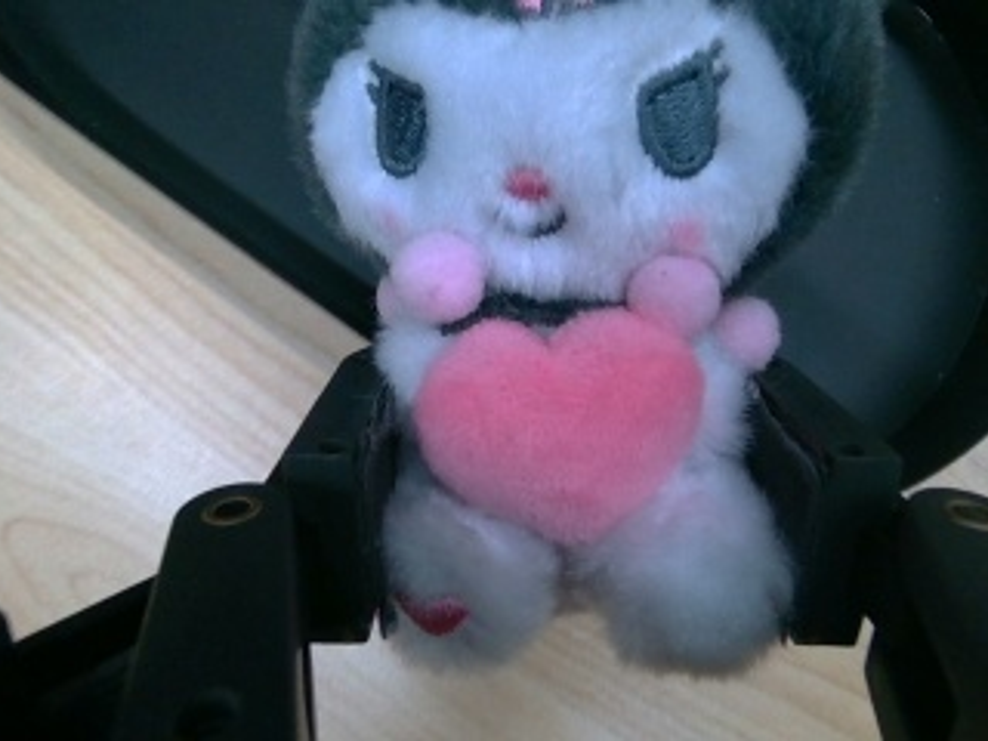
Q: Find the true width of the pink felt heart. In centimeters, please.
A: 2.3
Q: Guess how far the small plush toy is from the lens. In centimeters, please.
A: 5.7
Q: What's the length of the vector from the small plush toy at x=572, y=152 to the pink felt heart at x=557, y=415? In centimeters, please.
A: 2.3
